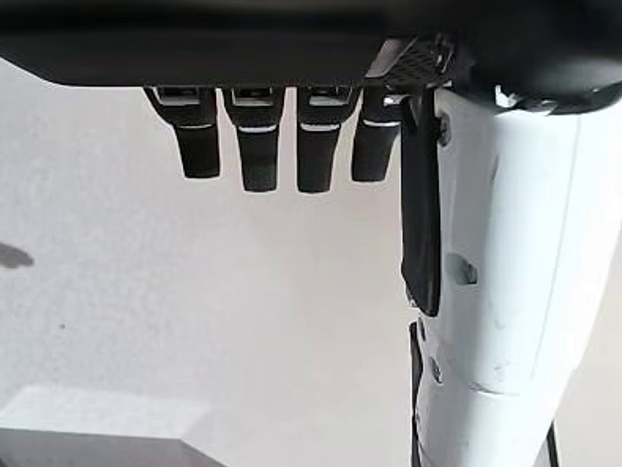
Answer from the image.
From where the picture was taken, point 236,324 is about 85.0cm away.
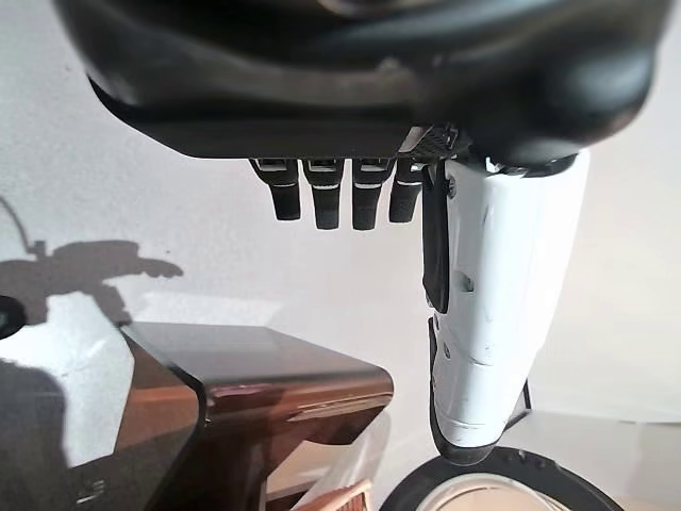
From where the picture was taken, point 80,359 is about 52.0cm away.
